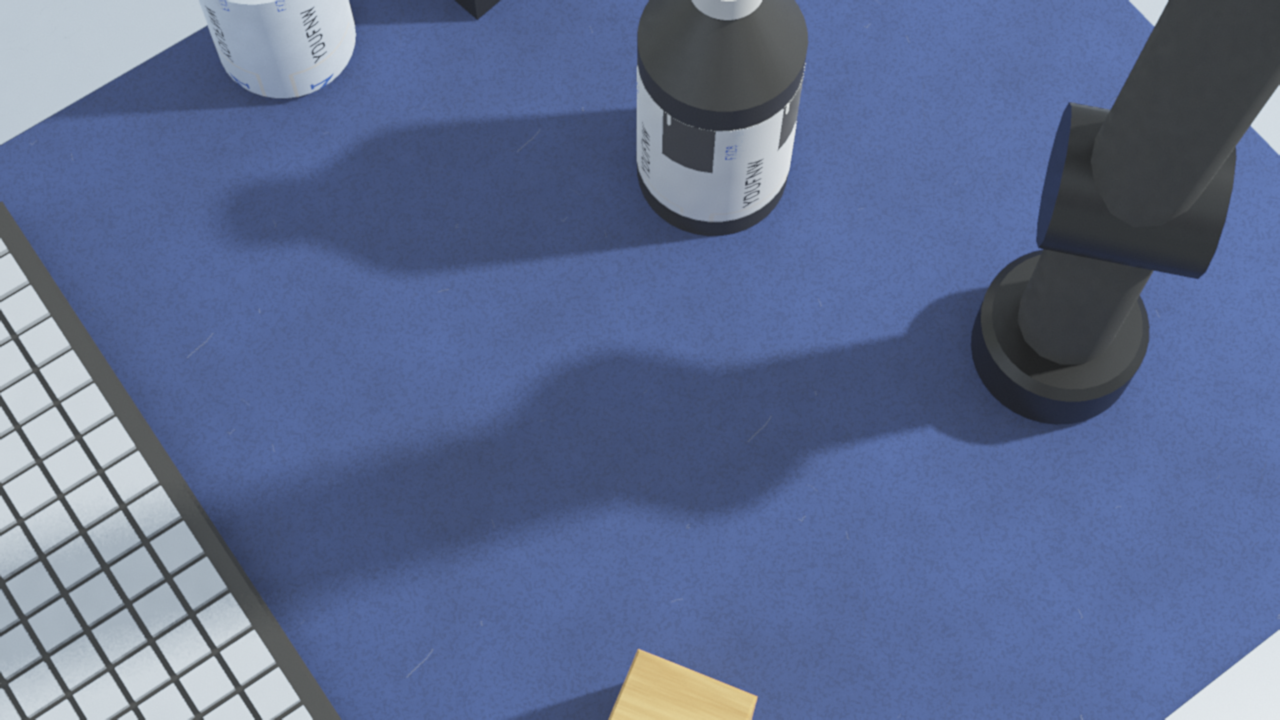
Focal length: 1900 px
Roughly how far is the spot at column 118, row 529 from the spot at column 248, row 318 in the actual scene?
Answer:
0.113m
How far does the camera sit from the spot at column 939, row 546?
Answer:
0.805m
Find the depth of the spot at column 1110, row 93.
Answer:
0.892m
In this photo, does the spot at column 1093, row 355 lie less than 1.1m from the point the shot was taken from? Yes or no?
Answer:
yes
